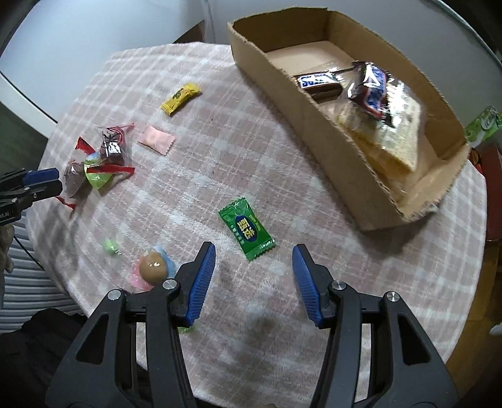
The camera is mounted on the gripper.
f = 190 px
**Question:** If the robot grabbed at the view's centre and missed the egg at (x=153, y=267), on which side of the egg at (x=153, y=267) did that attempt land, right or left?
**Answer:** Right

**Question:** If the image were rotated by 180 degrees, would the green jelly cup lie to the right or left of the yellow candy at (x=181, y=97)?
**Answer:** Right

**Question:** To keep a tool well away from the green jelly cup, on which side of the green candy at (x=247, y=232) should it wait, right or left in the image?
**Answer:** Right

